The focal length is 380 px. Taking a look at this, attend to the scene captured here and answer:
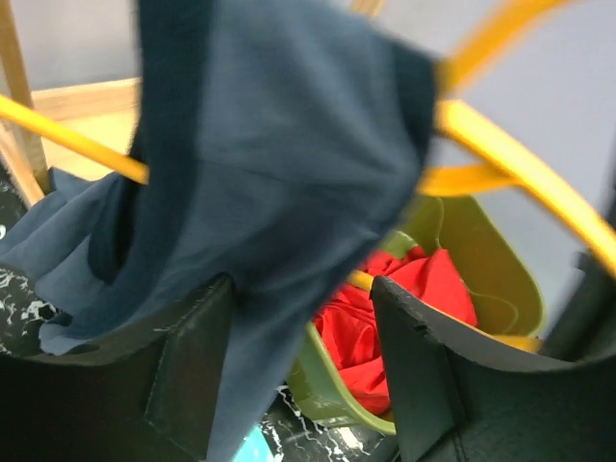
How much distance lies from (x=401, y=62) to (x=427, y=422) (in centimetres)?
7.9

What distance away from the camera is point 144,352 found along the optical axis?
7.5 cm

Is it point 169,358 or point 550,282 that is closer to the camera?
point 169,358

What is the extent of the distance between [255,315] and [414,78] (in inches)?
3.98

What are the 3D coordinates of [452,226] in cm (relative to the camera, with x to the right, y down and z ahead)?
(24.3, -1.3, 63.4)

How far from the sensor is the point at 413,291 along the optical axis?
56.7 centimetres

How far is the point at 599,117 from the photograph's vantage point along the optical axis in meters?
0.531

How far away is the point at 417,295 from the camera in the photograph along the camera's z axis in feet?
1.824

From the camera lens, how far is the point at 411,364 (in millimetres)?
98

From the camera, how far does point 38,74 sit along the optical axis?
21.55 inches

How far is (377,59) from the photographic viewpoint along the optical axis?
7.5cm

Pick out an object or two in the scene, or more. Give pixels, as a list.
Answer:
- hanger (500,144)

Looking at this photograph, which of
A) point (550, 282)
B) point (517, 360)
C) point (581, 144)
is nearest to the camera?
point (517, 360)

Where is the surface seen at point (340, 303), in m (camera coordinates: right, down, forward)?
(0.041, 0.091, 0.495)

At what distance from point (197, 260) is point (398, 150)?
3.12 inches

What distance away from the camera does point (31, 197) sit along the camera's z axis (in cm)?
43.7

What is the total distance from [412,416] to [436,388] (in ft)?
0.077

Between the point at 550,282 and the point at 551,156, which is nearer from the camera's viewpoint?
the point at 551,156
